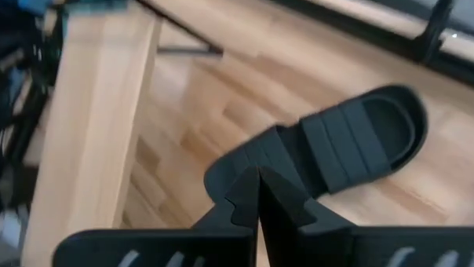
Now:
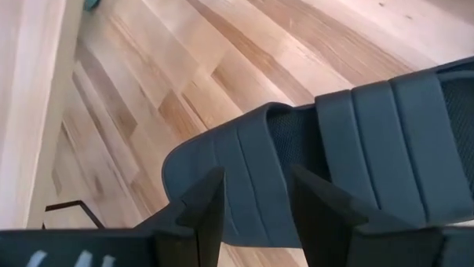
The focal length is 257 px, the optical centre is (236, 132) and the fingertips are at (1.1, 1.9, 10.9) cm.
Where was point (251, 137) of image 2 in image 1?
[271, 145]
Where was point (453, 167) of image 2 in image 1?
[377, 148]
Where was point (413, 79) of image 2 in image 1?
[349, 103]
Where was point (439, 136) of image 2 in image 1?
[367, 131]
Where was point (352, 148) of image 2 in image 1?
[326, 145]
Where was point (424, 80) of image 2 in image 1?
[355, 102]
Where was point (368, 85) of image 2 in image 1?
[328, 108]
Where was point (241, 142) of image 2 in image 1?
[264, 149]
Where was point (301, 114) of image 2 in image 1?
[292, 129]
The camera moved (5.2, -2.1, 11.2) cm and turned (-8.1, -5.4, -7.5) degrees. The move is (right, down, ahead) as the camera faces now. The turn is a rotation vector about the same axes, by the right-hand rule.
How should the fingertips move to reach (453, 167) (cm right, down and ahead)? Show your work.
Same point in image 1: (377, 148)
Lens distortion: small
With the camera's turn undone = (377, 148) rotated by (8.1, 5.4, 7.5) degrees = (408, 133)
Disparity in x = 408 − 453 = -45 px
Pixels from centre = 408 − 236 = 172 px
Depth = (focal length × move right − pixels from centre × move ahead) / disparity = (257 × 5.2 − 172 × 11.2) / (-45) = (1336.4 − 1926.4) / (-45) = -590 / (-45) = 13.1 cm
Right of the camera = (x − centre x) × depth / focal length = (453 − 236) × 13.1 / 257 = 11.1 cm
Down from the camera = (y − centre y) × depth / focal length = (167 − 132) × 13.1 / 257 = 1.8 cm
From the fingertips = (right, down, depth) − fingertips = (11.1, 1.8, 13.1) − (1.1, 1.9, 10.9) = (10.0, -0.1, 2.2) cm
Between the fingers? no
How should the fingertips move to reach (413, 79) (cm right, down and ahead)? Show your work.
Same point in image 1: (349, 103)
Lens distortion: small
With the camera's turn undone = (349, 103) rotated by (8.1, 5.4, 7.5) degrees = (388, 81)
Disparity in x = 388 − 413 = -25 px
Pixels from centre = 388 − 236 = 152 px
Depth = (focal length × move right − pixels from centre × move ahead) / disparity = (257 × 5.2 − 152 × 11.2) / (-25) = (1336.4 − 1702.4) / (-25) = -366 / (-25) = 14.6 cm
Right of the camera ≈ 10.2 cm
Down from the camera ≈ -3.0 cm
From the fingertips = (right, down, depth) − fingertips = (10.2, -3.0, 14.6) − (1.1, 1.9, 10.9) = (9.1, -4.9, 3.7) cm
Between the fingers? no
